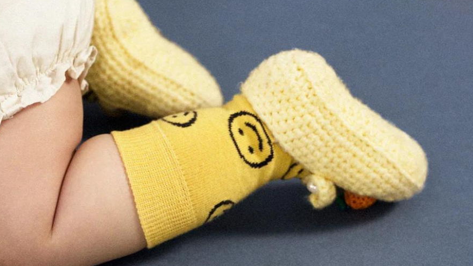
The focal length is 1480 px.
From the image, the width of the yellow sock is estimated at 6 cm.
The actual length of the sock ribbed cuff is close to 6 cm.
